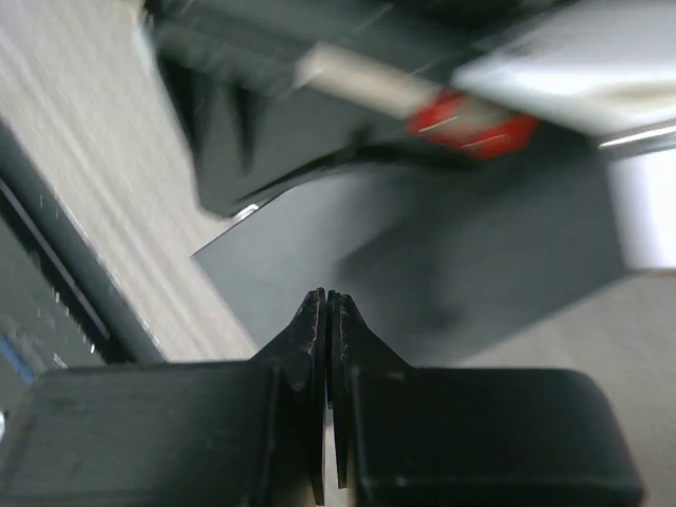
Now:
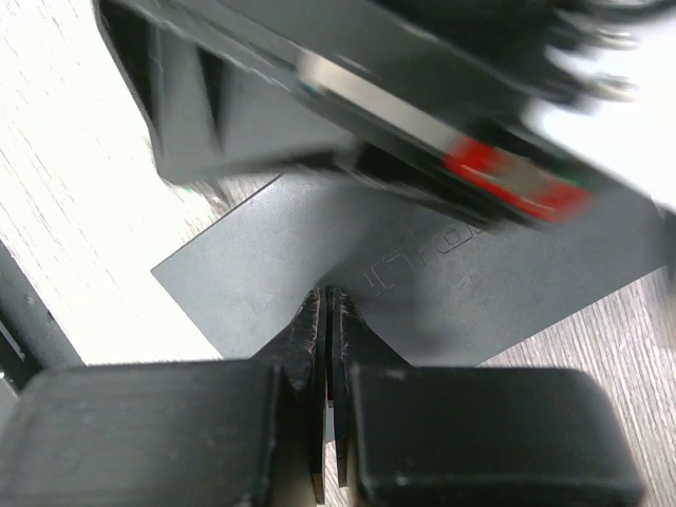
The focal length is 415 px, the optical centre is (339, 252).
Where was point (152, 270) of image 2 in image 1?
[193, 256]
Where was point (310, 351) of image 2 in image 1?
on the gripper
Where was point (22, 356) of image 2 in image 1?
[107, 338]
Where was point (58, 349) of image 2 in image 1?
[132, 329]
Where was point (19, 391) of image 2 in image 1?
[106, 365]
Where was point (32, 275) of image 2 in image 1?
[108, 269]
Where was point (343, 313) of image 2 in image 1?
on the gripper
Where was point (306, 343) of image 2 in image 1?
on the gripper
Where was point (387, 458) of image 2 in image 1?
on the gripper
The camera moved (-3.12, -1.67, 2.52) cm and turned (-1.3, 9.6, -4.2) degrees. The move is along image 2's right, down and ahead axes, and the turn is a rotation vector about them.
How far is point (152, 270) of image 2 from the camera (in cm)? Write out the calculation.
In image 1: (193, 256)
Lens distortion: small
Corrected for the turn = (193, 256) rotated by (1.3, -9.6, 4.2) degrees = (110, 232)
Shift in x = 110 - 152 = -42 px
Pixels from centre = 110 - 339 = -229 px
Depth = (focal length · move right - pixels from centre · move ahead) / shift = (415 · (-3.12) - (-229) · 2.52) / (-42) = (-1294.8 - (-577.08)) / (-42) = -717.72 / (-42) = 17.1 cm
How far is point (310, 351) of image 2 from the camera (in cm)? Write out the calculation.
In image 1: it moves with the camera, so can't triangulate
Estimated depth ≈ 8.9 cm
